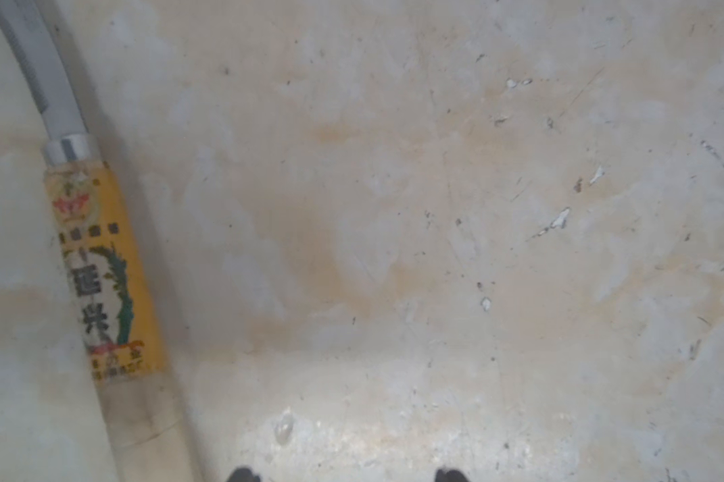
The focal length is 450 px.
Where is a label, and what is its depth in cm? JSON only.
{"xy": [95, 236], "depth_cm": 13.6}
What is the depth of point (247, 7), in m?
0.153
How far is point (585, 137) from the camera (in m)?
0.169
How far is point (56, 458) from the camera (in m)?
0.150
